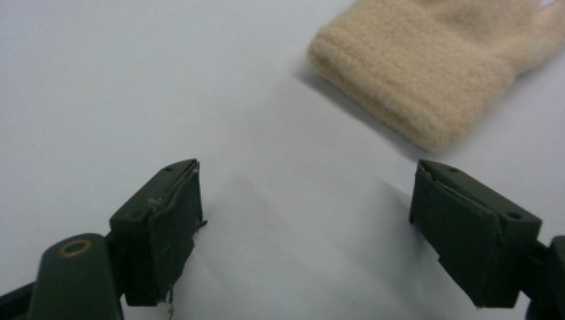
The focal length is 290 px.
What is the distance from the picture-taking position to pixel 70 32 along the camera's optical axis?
0.16 meters

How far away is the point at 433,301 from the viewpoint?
0.307 ft

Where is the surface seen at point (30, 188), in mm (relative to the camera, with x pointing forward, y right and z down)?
(111, -97, 11)

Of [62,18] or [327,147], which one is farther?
[62,18]

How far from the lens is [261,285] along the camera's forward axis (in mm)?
95

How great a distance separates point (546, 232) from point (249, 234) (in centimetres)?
10.8

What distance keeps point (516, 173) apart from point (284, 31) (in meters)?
0.12

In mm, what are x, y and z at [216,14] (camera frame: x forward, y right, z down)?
(161, -37, -81)

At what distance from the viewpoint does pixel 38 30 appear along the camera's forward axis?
0.16 meters

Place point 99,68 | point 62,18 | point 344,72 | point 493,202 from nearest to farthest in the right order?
point 493,202, point 344,72, point 99,68, point 62,18

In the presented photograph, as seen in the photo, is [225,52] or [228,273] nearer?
[228,273]

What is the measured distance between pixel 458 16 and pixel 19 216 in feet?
0.66

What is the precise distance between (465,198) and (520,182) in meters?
0.07

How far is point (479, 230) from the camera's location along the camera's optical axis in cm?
6.4

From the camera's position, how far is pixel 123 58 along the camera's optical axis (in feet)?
0.47

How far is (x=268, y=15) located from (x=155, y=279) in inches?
5.76

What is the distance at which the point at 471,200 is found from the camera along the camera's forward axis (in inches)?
2.66

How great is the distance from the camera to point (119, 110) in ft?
0.42

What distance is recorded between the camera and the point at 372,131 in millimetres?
124

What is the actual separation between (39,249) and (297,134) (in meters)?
0.10

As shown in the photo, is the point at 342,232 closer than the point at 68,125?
Yes

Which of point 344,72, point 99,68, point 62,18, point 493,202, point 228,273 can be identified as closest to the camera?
point 493,202

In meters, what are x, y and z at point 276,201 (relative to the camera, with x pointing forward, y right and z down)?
(0.109, -0.002, 0.016)
